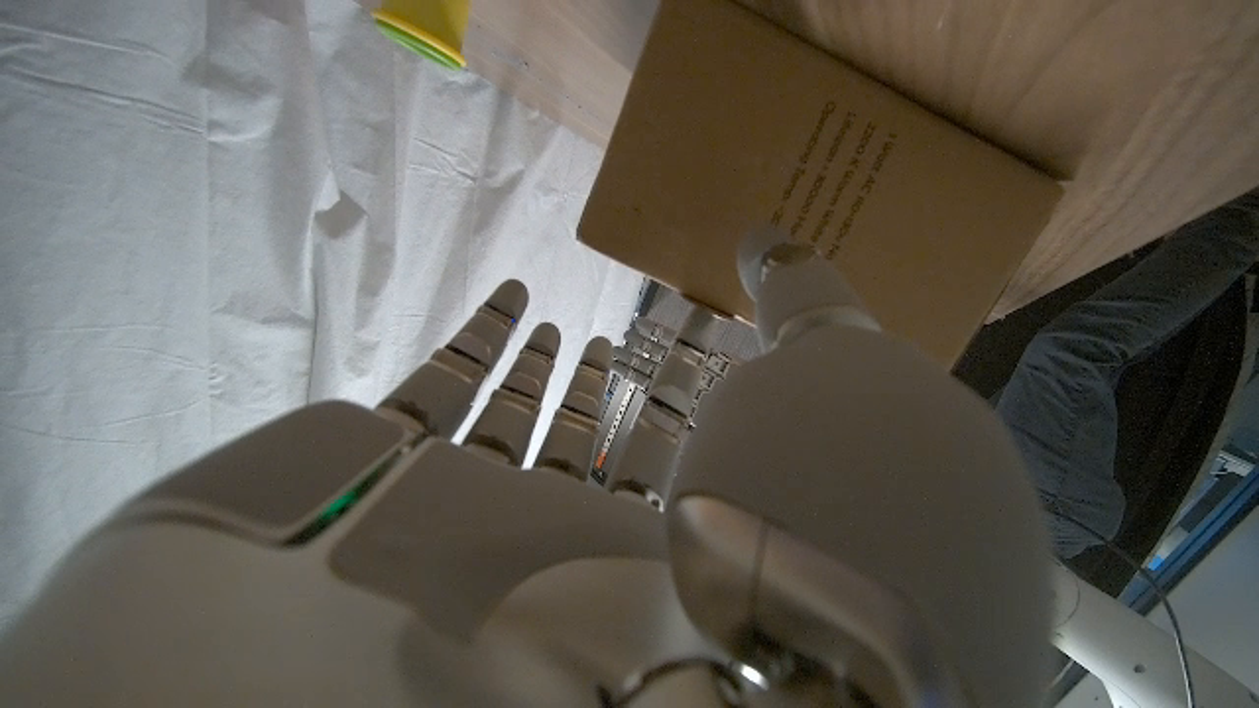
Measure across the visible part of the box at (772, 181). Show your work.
True size ≈ 14.9 cm
Edges: (624, 105), (997, 296)
Size in the image = √((997 − 624)² + (296 − 105)²) = 419 px
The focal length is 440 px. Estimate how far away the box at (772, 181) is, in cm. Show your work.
Depth = focal length × true size ÷ size in the image = 440 × 14.9 ÷ 419 = 15.6 cm
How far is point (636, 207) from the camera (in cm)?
16.1
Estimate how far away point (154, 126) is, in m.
0.465
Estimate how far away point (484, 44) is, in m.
0.409
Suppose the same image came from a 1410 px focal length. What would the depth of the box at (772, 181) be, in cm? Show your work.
Depth = focal length × true size ÷ size in the image = 1410 × 14.9 ÷ 419 = 50.1 cm
